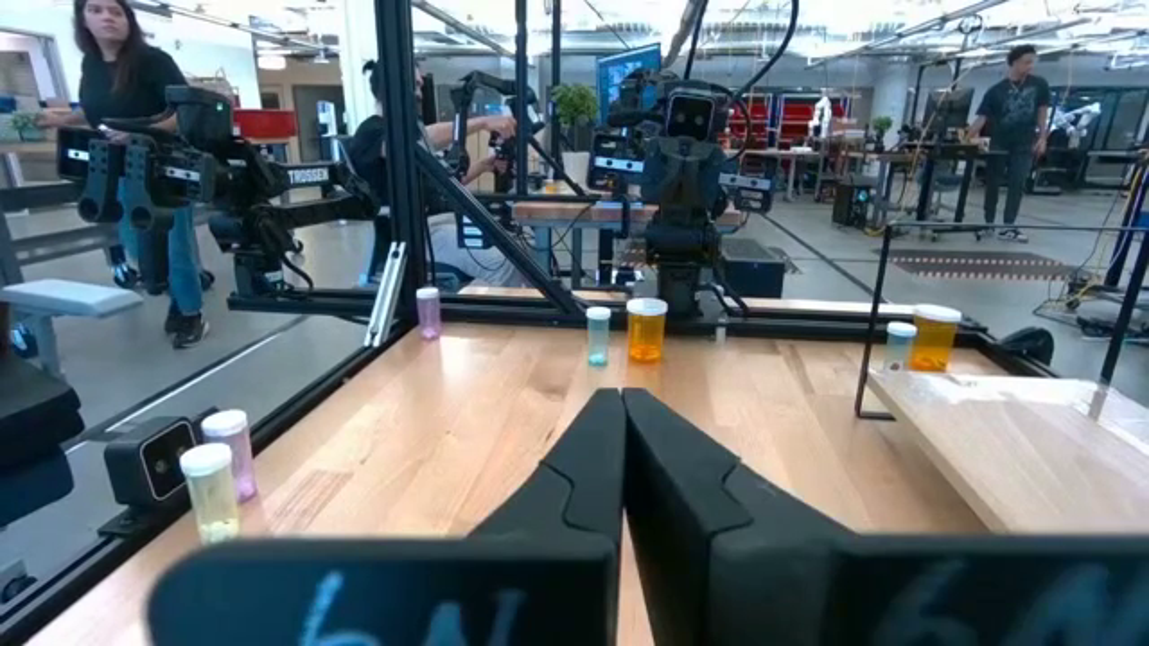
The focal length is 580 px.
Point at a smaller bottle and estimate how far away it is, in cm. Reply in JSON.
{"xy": [225, 427], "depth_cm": 39.0}
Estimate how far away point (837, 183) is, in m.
4.295
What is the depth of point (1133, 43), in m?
3.989
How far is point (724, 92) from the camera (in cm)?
58.0
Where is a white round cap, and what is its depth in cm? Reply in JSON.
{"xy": [930, 313], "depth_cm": 63.5}
